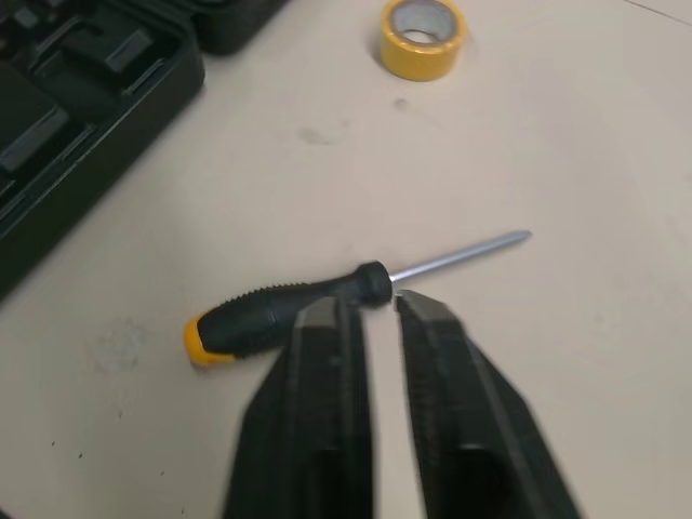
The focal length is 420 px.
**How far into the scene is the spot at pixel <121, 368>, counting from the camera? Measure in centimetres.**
17.1 cm.

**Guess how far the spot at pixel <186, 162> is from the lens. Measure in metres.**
The camera is 0.208 m from the spot at pixel <186, 162>.

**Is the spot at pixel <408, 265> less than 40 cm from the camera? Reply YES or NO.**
YES

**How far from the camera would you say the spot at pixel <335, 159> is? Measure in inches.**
That's 8.2 in.

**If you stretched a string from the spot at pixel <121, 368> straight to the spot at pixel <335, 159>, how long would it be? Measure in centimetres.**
13.2 cm

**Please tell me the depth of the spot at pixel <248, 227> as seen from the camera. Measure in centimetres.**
19.5 cm, roughly.

